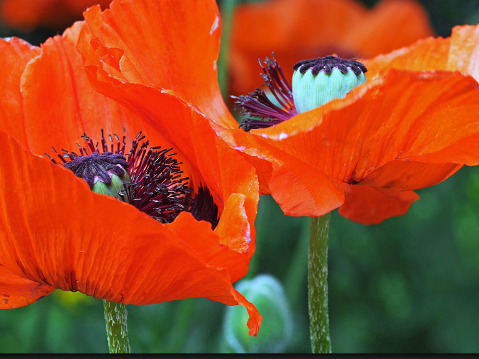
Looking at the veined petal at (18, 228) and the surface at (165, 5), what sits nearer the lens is the veined petal at (18, 228).
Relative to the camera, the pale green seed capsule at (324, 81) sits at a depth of 32.8 centimeters.
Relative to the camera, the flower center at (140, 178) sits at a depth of 32.9 centimeters.
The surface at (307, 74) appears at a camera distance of 33.2 centimeters.
